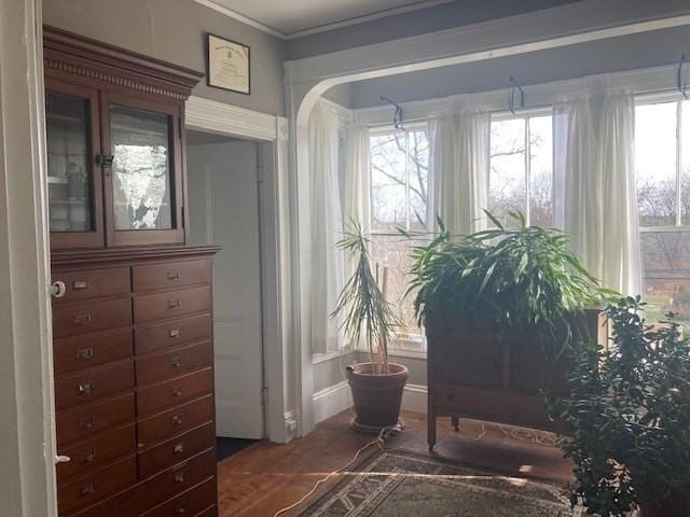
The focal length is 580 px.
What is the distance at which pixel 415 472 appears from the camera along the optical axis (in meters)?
3.29

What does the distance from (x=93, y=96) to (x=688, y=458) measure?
227cm

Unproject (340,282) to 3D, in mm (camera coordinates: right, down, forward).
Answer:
(-35, 176, 4219)

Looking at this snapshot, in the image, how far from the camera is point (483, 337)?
338 cm

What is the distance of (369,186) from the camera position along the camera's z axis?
4465 millimetres

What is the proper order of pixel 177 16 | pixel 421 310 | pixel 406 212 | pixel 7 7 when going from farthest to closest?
pixel 406 212 → pixel 421 310 → pixel 177 16 → pixel 7 7

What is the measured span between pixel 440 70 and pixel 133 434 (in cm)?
319

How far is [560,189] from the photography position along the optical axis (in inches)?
148

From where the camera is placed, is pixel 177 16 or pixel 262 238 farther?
pixel 262 238

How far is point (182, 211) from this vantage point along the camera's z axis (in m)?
2.58

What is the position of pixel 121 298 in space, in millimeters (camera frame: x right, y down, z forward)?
(-845, 153, 2191)

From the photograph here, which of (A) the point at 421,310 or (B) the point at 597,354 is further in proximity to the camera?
(A) the point at 421,310

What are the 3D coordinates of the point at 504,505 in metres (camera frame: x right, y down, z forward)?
(0.79, 1.23, 2.88)

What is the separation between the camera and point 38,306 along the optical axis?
2.18 ft

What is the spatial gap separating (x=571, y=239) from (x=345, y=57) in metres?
1.77

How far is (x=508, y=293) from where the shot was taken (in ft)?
10.5

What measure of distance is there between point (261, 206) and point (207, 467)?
1.76m

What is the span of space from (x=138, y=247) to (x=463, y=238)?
7.23 feet

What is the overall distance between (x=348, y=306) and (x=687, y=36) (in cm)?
272

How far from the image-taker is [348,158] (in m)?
4.46

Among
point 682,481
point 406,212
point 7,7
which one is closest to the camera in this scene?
point 7,7

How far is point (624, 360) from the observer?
1.78m

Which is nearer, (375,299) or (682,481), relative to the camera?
(682,481)
